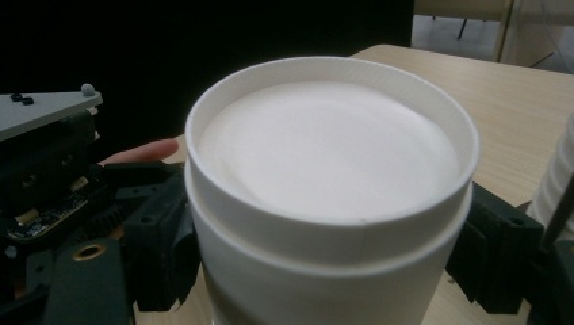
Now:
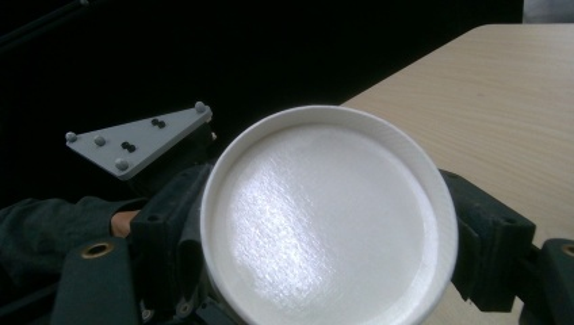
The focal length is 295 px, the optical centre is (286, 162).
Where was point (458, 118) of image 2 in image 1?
hidden
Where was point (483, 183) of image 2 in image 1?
hidden
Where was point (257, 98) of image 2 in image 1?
[160, 86]
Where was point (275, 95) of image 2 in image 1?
[181, 86]
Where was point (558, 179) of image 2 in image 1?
hidden
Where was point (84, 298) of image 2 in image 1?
on the gripper
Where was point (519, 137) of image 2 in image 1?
hidden
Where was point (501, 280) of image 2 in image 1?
on the gripper
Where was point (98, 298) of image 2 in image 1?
on the gripper
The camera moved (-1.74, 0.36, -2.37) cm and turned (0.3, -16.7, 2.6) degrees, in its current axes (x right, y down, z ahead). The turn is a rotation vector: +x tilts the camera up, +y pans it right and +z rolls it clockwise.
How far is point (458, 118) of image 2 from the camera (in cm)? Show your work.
Same point in image 1: hidden, so can't triangulate
Depth ≈ 37.3 cm
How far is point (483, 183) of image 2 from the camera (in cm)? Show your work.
Same point in image 1: hidden, so can't triangulate
Depth ≈ 28.1 cm
